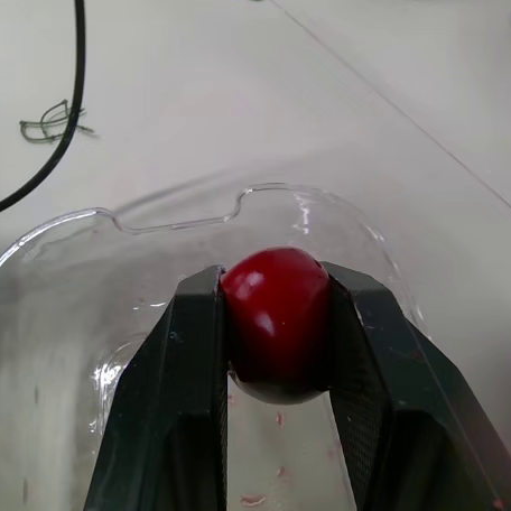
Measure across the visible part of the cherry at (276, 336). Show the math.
Actual span ≈ 3.0 cm
Opposite edges: (276, 248), (276, 402)
Apparent span = 402 − 248 = 154 px
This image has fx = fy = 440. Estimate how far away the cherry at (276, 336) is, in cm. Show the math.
Distance from the camera = focal length × actual span / apparent span = 440 × 3.0 / 154 = 8.6 cm
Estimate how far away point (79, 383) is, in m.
0.22
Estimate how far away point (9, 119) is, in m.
0.35
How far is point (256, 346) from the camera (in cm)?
8.0
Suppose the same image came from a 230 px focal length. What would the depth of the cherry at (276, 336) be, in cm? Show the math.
Distance from the camera = focal length × actual span / apparent span = 230 × 3.0 / 154 = 4.5 cm
